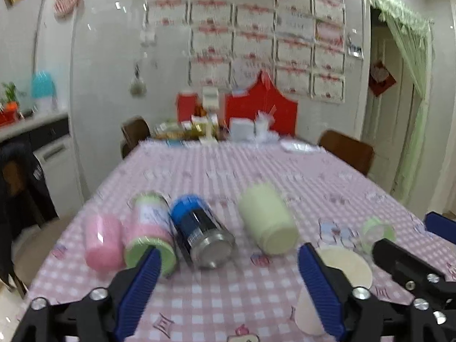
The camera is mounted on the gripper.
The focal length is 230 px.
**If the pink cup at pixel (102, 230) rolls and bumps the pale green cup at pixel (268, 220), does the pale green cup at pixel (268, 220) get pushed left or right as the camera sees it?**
right

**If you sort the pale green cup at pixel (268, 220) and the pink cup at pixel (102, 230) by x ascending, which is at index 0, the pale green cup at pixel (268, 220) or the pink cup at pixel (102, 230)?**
the pink cup

